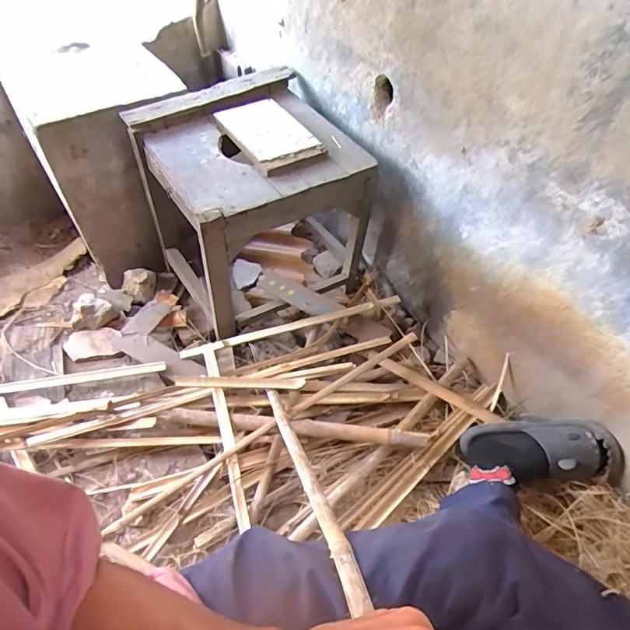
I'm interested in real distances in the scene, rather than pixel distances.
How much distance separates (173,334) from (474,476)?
791 millimetres

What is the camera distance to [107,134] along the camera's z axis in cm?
103.6

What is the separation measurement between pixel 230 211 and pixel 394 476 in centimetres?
64.7

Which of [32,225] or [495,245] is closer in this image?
[495,245]

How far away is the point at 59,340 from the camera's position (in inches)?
46.30

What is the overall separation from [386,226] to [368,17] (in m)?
0.465

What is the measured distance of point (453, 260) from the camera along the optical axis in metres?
1.039

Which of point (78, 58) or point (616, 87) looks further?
point (78, 58)

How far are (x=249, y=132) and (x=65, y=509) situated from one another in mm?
843

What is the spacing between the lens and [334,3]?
0.996m

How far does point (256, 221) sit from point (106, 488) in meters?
0.627

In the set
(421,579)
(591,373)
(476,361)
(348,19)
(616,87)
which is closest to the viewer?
(421,579)

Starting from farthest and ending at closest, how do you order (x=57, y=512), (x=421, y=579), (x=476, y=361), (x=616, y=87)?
(x=476, y=361)
(x=616, y=87)
(x=421, y=579)
(x=57, y=512)

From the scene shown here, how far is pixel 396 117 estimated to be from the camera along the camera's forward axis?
998 mm

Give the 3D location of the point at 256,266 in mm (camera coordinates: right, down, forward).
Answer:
(-176, -146, 1372)

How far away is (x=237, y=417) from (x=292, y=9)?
1.034 meters

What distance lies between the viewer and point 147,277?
4.251ft

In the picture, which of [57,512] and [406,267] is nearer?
[57,512]

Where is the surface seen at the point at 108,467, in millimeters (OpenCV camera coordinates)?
(-438, 323, 970)

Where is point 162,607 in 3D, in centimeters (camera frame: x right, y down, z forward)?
(-11.5, 22.1, 34.5)

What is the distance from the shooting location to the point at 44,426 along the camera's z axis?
0.968 m

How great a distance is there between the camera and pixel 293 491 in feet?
3.122

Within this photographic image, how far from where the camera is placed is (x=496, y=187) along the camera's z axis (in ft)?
2.814
